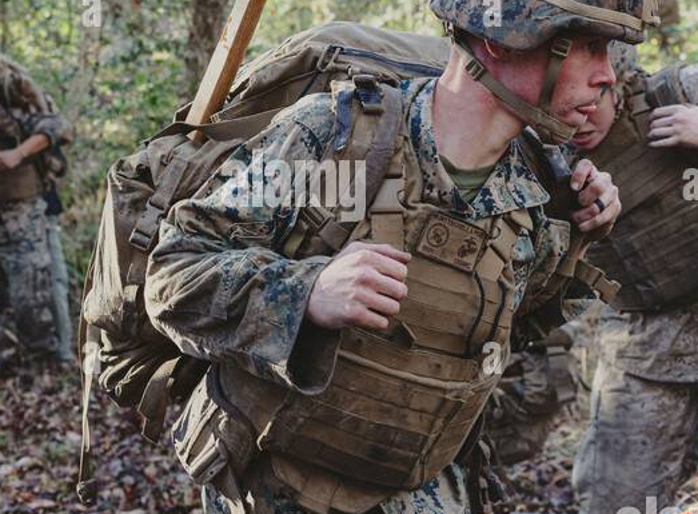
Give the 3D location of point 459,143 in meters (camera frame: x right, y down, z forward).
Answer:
(0.24, -0.25, 2.61)

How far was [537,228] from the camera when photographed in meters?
2.74

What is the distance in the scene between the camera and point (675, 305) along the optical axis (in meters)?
4.12

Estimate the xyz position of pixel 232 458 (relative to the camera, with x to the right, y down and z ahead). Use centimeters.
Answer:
(-26, 45, 262)

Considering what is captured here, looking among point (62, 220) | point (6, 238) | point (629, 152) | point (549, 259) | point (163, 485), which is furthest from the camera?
point (62, 220)

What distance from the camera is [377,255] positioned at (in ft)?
7.60

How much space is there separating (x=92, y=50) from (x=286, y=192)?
347 inches

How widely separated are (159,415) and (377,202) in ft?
2.60

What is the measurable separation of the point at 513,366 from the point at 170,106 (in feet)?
17.1

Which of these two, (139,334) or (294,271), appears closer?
(294,271)

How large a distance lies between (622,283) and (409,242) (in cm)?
182

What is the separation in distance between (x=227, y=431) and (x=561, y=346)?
2532 mm

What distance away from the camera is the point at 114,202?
2.77m

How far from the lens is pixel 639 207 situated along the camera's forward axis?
13.1ft

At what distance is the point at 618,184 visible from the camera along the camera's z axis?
4.00 m

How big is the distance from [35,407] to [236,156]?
540cm

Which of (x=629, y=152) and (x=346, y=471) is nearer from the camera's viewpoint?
(x=346, y=471)

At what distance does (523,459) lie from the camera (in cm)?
575

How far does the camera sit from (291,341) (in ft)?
7.61

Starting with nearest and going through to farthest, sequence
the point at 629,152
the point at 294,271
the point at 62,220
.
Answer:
the point at 294,271 → the point at 629,152 → the point at 62,220

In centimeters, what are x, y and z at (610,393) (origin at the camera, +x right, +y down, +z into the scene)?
(94, 49, 426)

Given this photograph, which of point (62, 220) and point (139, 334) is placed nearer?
point (139, 334)

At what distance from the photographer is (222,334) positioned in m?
2.39
